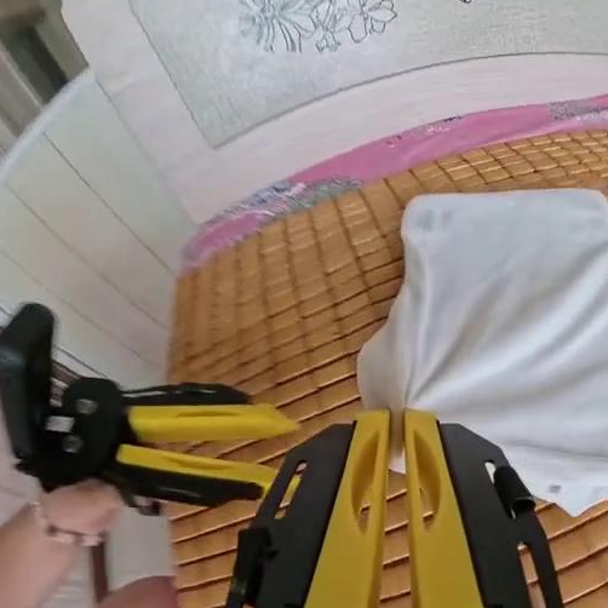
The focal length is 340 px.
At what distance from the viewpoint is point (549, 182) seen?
385 mm

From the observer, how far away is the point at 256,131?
24.35 inches

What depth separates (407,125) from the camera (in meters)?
0.608

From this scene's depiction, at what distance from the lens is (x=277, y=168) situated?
66.2cm

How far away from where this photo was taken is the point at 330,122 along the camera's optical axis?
61.0 cm

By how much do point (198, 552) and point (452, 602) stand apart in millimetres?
324

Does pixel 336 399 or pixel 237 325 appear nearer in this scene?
pixel 336 399

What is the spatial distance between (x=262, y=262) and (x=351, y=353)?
0.229 metres

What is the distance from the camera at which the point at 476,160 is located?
1.548 feet

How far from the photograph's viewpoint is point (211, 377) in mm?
405

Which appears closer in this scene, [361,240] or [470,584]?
[470,584]

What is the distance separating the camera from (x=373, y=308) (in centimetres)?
35.7

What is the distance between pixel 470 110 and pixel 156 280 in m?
0.929

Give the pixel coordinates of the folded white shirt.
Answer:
[531, 328]

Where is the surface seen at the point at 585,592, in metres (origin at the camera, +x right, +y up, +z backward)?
(0.185, -0.186, -0.114)

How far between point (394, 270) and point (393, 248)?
1.50 inches

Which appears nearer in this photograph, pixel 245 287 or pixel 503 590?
pixel 503 590

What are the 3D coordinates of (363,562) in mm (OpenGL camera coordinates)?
(10, -51, -54)
